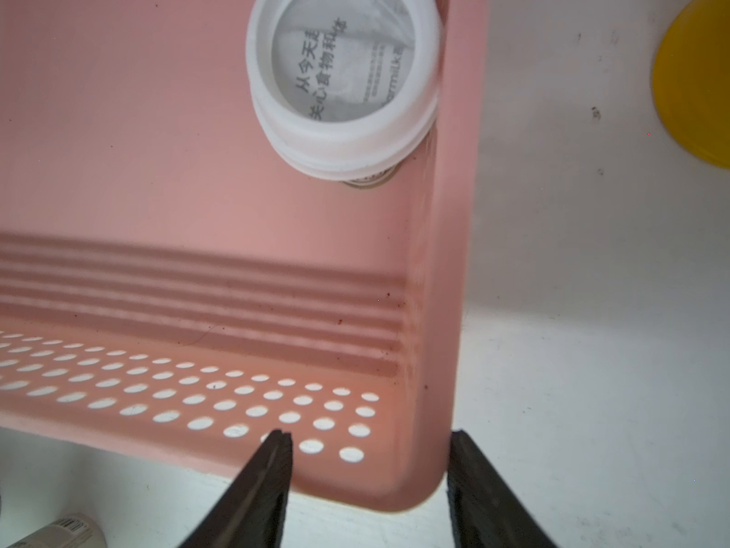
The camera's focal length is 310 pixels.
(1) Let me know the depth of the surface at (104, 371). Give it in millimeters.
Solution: 152 mm
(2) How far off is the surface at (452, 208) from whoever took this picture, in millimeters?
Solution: 87 mm
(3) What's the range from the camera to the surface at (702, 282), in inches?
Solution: 6.1 in
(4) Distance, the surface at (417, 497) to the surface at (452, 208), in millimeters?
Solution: 76 mm
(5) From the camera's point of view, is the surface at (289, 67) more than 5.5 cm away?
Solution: Yes
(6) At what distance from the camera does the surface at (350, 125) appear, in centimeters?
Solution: 10.2 cm
